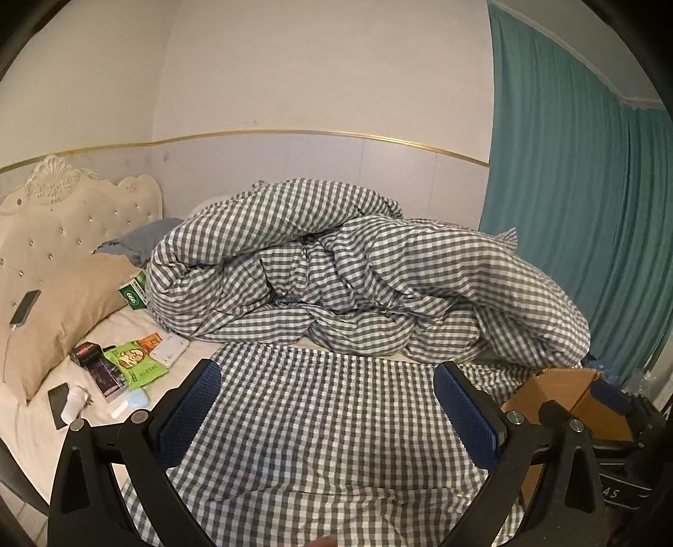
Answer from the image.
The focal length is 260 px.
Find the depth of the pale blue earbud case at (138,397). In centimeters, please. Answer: The pale blue earbud case at (138,397) has a depth from the camera of 38.7 cm.
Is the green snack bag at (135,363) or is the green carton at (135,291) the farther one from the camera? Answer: Of the green snack bag at (135,363) and the green carton at (135,291), the camera is farther from the green carton.
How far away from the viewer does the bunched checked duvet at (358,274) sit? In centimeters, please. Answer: The depth of the bunched checked duvet at (358,274) is 56.0 cm.
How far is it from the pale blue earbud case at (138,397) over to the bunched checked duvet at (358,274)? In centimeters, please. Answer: The actual distance between the pale blue earbud case at (138,397) and the bunched checked duvet at (358,274) is close to 54.2 cm.
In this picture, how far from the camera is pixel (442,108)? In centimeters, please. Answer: In camera coordinates, pixel (442,108) has a depth of 103.3 cm.
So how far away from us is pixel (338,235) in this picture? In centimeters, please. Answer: In camera coordinates, pixel (338,235) has a depth of 60.9 cm.
